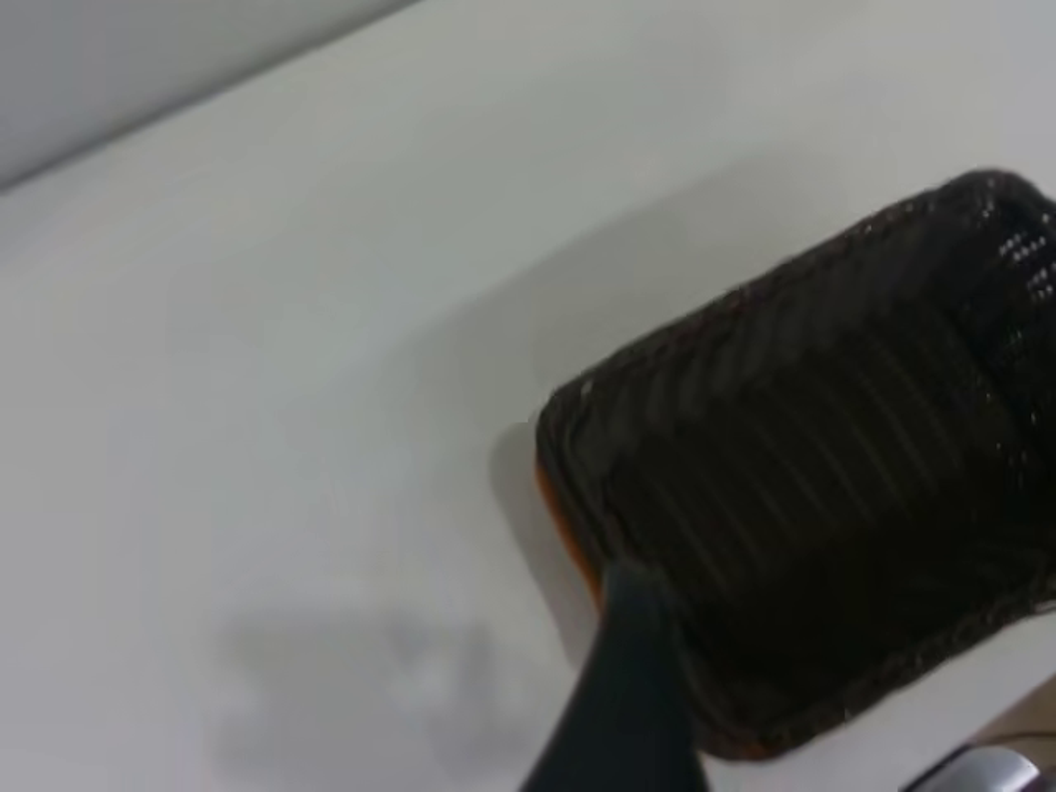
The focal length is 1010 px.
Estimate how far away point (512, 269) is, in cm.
63.6
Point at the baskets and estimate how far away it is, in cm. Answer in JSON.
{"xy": [809, 494], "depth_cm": 57.0}
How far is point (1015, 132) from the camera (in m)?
0.708
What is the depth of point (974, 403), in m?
0.598
